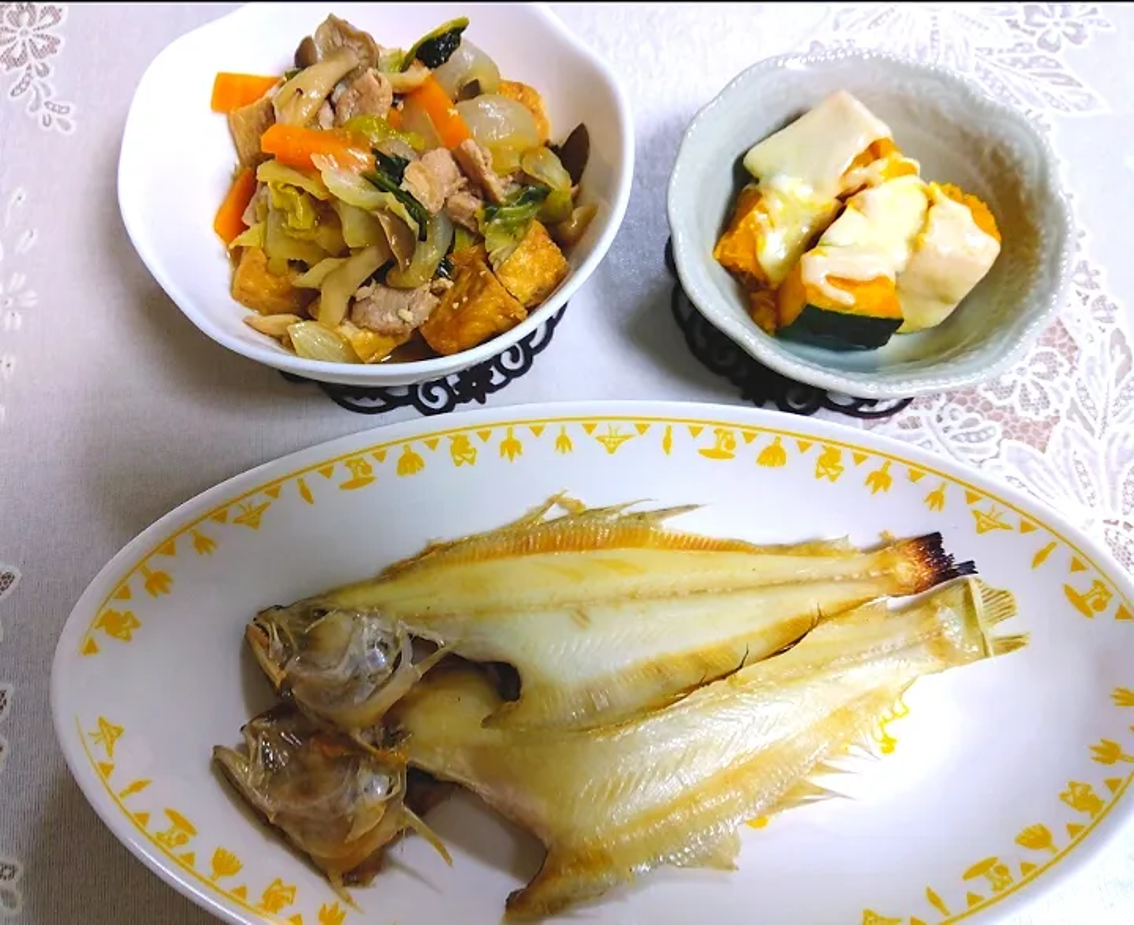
To fit around the melted mozzarella cheese @ (818, 145), the fingers should spread 2.5 centimeters.
The melted mozzarella cheese @ (818, 145) is at a depth of 39.1 centimeters.
To fit around the small white dish @ (945, 158), the fingers should spread 12.2 centimeters.
